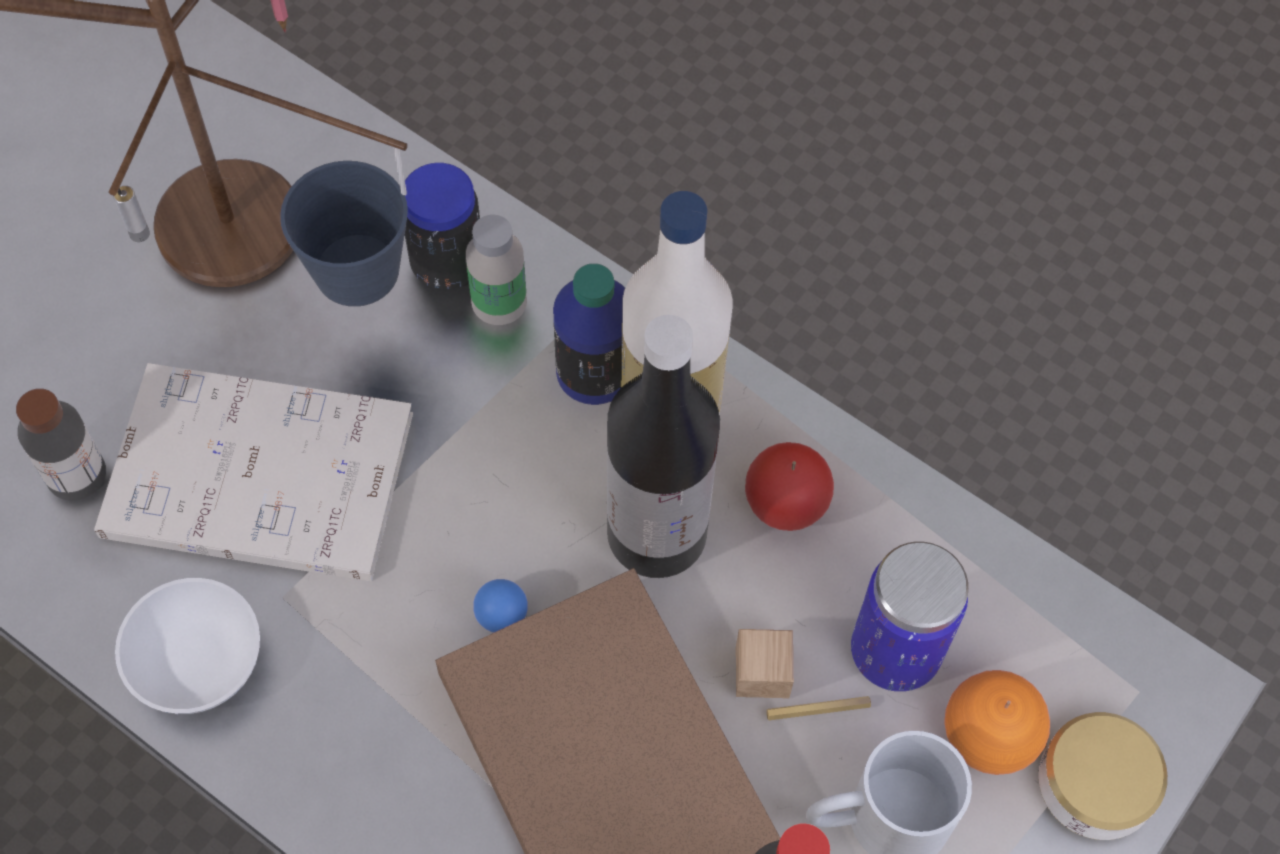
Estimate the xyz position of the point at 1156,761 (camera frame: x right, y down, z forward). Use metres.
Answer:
(0.362, 0.234, 1.321)

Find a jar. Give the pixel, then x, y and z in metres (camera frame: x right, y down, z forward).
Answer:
[909, 616], at (0.181, 0.127, 1.264)

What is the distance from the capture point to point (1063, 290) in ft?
7.923

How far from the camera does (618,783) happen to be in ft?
4.299

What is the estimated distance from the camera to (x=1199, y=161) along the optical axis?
2.509 metres

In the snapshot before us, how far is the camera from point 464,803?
1.337m

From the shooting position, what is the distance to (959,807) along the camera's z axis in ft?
4.209

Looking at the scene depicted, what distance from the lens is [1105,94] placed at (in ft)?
8.386

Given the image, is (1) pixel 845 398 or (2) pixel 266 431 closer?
(2) pixel 266 431

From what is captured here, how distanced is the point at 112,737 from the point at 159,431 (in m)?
0.799

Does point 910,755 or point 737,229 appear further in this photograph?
point 737,229

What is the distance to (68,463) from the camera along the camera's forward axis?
1.387 meters

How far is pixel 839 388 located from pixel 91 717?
0.970 meters

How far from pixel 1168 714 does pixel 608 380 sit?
483 millimetres

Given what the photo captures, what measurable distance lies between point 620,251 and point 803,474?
1.084 metres

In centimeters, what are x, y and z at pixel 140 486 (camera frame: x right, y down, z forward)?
(-37.7, 4.5, 142.5)

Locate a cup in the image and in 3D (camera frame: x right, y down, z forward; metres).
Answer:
[347,230], at (-0.222, -0.149, 1.432)

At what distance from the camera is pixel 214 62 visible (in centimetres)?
162.6

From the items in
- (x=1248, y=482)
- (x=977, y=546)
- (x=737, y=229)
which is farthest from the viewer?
(x=737, y=229)
